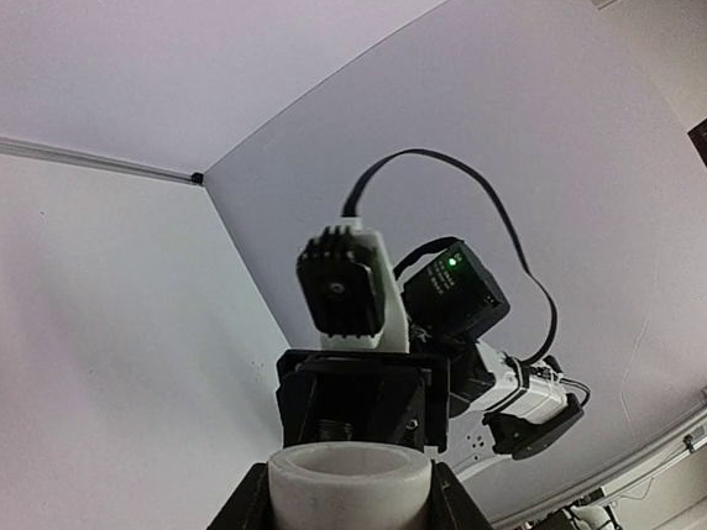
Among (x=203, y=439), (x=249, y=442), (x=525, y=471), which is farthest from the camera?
(x=525, y=471)

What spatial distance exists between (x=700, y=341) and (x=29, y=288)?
1.144 metres

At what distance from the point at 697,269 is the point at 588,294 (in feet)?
0.845

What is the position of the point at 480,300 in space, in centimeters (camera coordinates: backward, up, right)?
(-27.7, -2.4, 8.6)

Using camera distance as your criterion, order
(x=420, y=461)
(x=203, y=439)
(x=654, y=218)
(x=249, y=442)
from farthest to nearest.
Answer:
(x=654, y=218) > (x=249, y=442) > (x=203, y=439) > (x=420, y=461)

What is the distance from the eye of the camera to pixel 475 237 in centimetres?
79.8

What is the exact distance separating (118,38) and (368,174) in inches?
21.32

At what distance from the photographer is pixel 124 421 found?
42.3cm

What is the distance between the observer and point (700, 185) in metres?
0.650

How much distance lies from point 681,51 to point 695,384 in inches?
44.95

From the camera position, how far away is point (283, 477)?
0.074 metres

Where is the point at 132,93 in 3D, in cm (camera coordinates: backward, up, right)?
(-57.3, 27.5, -35.3)

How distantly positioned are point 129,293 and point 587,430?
88.6 cm

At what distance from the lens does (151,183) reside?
733 millimetres

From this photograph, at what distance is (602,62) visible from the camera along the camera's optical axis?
0.699m

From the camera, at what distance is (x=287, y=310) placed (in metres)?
0.906

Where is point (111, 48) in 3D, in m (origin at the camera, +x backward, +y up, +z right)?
(-0.469, 0.303, -0.338)

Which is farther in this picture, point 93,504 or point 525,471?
point 525,471

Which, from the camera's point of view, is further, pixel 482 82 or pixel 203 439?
pixel 482 82

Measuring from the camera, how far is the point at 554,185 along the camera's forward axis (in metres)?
0.749

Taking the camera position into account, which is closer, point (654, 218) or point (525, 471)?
point (654, 218)

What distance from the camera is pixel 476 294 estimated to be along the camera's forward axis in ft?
0.904

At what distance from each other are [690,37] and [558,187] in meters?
1.066
